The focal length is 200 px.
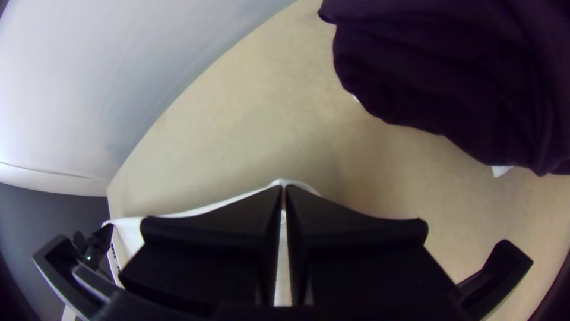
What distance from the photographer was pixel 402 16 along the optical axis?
60 millimetres

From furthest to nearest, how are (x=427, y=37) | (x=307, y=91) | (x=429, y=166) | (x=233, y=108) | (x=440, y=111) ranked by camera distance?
(x=233, y=108) > (x=307, y=91) > (x=429, y=166) > (x=440, y=111) > (x=427, y=37)

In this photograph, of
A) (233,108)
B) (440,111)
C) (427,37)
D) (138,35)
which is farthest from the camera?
(138,35)

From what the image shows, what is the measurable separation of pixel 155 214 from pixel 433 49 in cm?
42.7

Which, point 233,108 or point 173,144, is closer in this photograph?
point 233,108

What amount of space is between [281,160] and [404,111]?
0.117 metres

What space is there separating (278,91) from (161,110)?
444 millimetres

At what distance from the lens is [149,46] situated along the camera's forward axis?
11.98 inches

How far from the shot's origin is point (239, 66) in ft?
0.784

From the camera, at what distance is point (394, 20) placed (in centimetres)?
6.5

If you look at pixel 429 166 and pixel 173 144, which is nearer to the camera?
pixel 429 166

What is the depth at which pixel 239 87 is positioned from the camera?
23.3 centimetres

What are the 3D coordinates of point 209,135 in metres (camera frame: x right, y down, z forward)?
(-0.096, -0.001, 0.247)

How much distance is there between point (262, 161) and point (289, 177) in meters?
0.034

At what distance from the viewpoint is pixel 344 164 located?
6.38 inches

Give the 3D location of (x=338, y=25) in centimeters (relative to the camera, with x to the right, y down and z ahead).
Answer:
(2.6, -5.4, 8.7)

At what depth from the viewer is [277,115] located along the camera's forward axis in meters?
0.201

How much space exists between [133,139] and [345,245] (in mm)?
749

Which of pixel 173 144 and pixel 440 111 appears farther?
pixel 173 144

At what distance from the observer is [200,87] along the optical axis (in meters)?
0.274

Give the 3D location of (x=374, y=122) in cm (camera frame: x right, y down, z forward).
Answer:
(7.2, -1.1, 15.4)

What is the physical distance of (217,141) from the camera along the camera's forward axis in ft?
0.781

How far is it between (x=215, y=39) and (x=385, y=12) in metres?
0.377
